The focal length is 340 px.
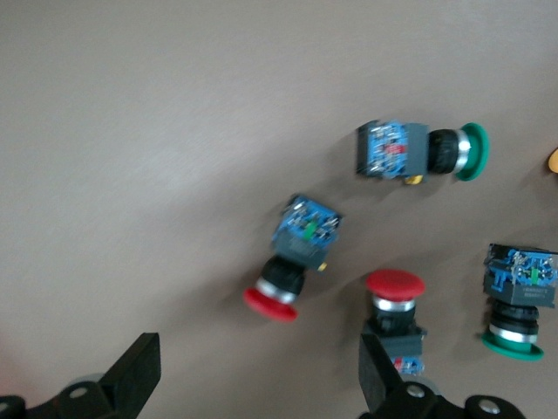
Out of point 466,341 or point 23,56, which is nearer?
point 23,56

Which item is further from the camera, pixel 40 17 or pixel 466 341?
pixel 466 341

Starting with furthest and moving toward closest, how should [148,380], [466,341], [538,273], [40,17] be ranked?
[466,341] > [538,273] > [40,17] > [148,380]

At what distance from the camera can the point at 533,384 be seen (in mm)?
278

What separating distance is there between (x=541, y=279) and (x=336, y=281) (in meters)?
0.143

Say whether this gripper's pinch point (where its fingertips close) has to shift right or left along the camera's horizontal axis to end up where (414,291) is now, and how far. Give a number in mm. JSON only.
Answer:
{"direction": "right", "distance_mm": 98}

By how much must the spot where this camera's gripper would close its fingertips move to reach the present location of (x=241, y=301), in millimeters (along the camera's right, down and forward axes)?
(-18, 1, 80)

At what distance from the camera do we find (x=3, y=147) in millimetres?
215

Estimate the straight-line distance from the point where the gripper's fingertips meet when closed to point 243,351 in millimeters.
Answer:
94

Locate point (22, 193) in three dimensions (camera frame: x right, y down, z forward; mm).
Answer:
(-170, -13, 220)

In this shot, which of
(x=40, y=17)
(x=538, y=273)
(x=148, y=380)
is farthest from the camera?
(x=538, y=273)

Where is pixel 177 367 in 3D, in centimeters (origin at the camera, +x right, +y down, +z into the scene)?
(-7.6, 11.2, 24.4)

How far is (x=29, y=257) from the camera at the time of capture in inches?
8.84

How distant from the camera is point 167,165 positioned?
0.227m

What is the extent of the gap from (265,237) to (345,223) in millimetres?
59

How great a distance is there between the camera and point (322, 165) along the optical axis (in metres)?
0.239

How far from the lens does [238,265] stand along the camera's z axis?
24.1 cm

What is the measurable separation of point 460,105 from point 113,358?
310 mm

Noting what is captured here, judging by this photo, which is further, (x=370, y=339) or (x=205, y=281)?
(x=205, y=281)

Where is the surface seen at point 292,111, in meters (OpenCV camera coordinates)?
(0.007, -0.070, 0.232)

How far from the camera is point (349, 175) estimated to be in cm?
24.2

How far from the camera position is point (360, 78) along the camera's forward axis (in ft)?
0.770

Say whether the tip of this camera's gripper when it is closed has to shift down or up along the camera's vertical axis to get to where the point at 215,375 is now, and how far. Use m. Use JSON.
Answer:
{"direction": "down", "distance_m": 0.057}

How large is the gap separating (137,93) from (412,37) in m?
0.193

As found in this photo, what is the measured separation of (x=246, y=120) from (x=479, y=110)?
171 mm

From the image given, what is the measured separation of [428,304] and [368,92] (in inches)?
6.53

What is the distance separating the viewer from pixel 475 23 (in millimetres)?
239
